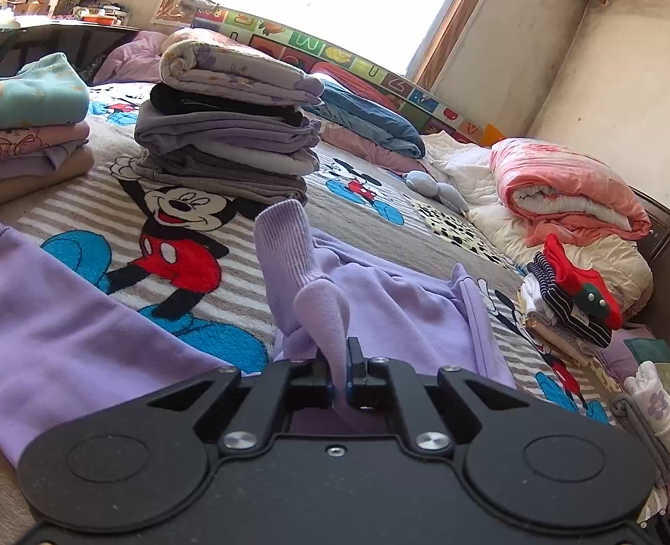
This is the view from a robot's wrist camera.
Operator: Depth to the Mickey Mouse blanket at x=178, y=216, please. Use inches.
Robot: From the viewpoint of this photo, the Mickey Mouse blanket at x=178, y=216 is 13 in away.
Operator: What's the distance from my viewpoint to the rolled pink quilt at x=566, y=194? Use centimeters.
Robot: The rolled pink quilt at x=566, y=194 has a depth from the camera of 80 cm.
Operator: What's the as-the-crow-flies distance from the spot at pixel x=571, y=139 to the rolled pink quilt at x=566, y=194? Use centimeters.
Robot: A straight line from the spot at pixel x=571, y=139 to the rolled pink quilt at x=566, y=194 would be 92 cm long.
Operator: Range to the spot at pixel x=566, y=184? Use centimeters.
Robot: From the viewpoint of this photo, the spot at pixel x=566, y=184 is 79 cm away.
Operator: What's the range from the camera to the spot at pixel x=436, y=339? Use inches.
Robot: Measured from the camera, the spot at pixel x=436, y=339 is 13 in away.
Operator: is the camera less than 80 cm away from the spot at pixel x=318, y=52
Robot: No
